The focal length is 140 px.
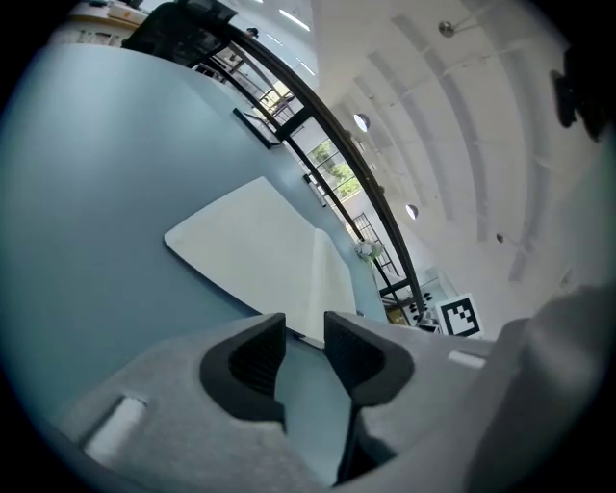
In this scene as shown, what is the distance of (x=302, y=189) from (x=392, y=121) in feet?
16.658

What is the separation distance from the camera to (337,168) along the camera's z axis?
18.793 feet

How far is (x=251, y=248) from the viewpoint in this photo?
0.438 ft

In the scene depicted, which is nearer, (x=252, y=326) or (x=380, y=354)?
(x=380, y=354)

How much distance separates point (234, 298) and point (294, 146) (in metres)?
0.760

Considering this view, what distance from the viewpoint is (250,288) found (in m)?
0.110

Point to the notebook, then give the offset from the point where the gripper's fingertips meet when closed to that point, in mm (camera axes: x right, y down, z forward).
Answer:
(259, 255), offset (-55, -41, 27)

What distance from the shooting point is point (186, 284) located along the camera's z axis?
0.074 m

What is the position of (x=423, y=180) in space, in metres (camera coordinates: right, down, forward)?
(3.787, -2.031, 3.802)

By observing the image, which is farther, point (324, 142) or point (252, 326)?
point (324, 142)

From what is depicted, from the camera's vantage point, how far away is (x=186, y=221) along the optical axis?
3.56 inches

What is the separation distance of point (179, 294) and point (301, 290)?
0.117 meters

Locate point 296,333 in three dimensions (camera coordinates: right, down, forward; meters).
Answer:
(-0.010, 0.085, 0.122)

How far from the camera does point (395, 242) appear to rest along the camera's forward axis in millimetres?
869

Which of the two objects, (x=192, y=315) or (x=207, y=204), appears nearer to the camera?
(x=192, y=315)

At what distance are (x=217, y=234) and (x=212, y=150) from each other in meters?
0.136

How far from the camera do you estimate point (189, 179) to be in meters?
0.108

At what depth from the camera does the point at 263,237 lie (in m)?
0.156
